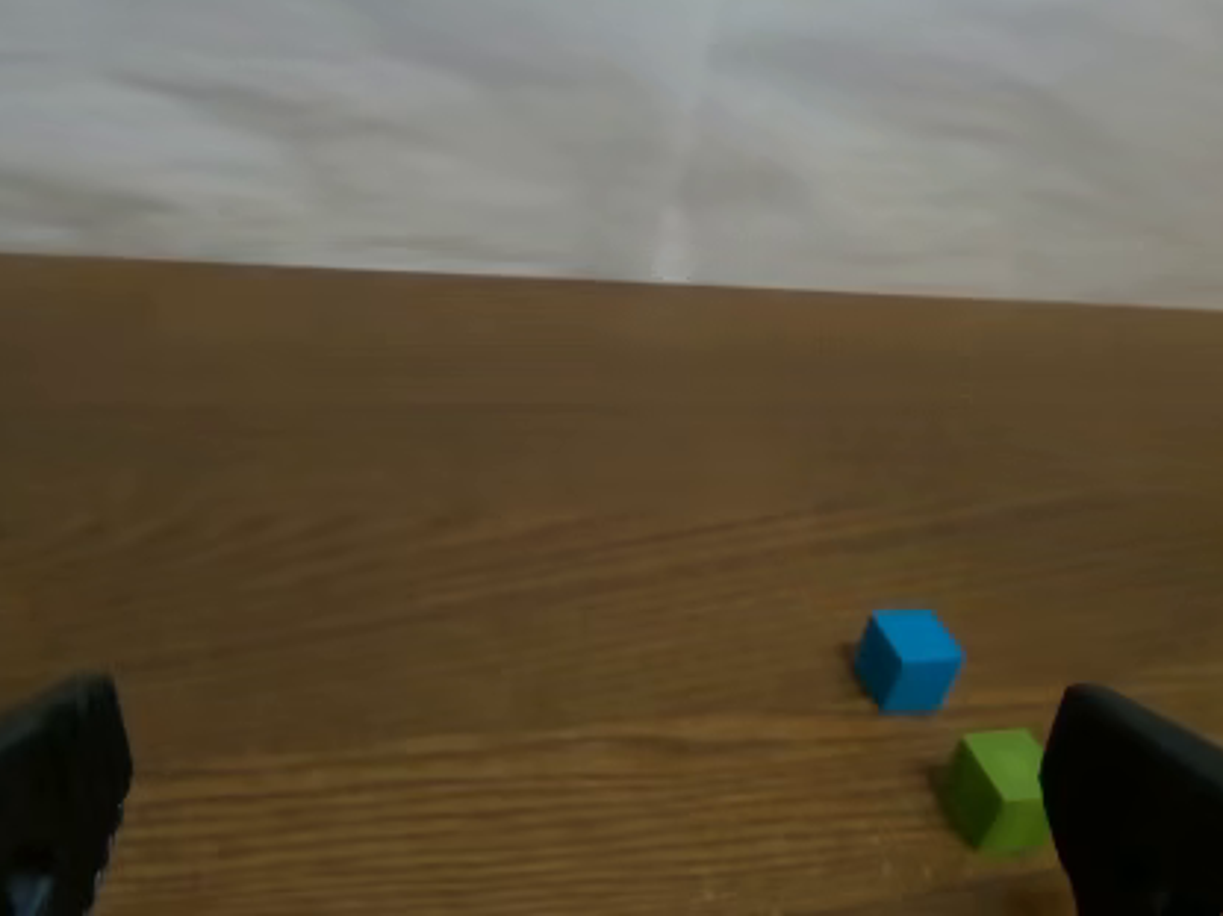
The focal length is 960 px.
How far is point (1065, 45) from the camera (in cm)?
66.9
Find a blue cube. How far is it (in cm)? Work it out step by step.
Location: (909, 658)
Edge pixels: (853, 662), (962, 662)
Span in the image = 962 - 853 = 109 px
True span: about 3.9 cm
Depth = focal length * true span / span in the image = 960 * 3.9 / 109 = 34.3 cm
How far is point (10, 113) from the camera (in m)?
0.54
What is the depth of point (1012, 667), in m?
0.39
